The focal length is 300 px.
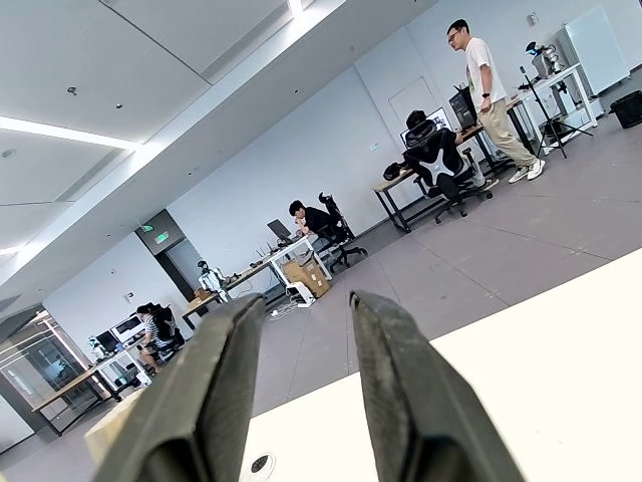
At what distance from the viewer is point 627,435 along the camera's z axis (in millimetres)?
224

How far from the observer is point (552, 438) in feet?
0.843

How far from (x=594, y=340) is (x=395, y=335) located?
0.364m

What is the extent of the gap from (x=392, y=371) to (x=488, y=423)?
1.8 centimetres

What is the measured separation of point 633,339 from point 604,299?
70mm

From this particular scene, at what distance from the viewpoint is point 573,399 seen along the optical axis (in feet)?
0.897

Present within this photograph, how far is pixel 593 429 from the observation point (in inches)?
9.55

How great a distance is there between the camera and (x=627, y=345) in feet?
0.935

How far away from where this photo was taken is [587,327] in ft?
1.075

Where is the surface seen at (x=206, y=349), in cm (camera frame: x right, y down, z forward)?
(-2.4, 1.8, 6.6)

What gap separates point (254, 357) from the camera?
0.272 ft

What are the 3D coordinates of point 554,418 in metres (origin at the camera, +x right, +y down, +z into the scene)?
(0.212, 0.132, 0.270)

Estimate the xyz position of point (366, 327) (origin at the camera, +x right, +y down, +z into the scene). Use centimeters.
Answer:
(1.3, 1.5, 7.7)

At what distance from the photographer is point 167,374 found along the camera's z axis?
2.51 inches

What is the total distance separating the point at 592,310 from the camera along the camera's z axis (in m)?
0.340

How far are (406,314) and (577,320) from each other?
38.2 centimetres

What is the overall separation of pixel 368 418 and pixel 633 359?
1.115 feet

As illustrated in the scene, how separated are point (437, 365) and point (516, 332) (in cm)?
38.8
